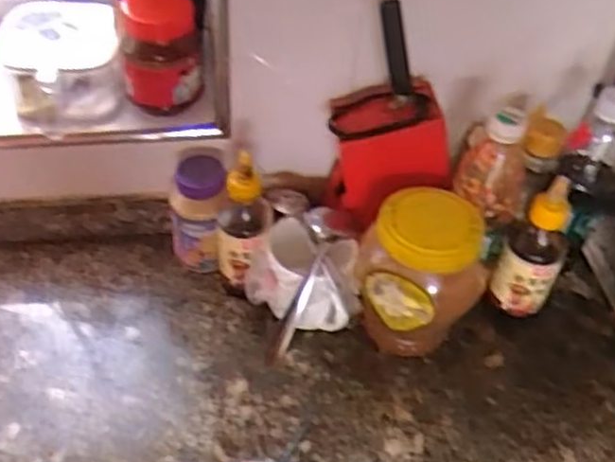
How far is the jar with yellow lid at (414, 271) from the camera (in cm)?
69.4
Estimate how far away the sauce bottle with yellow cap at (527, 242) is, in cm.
70.9
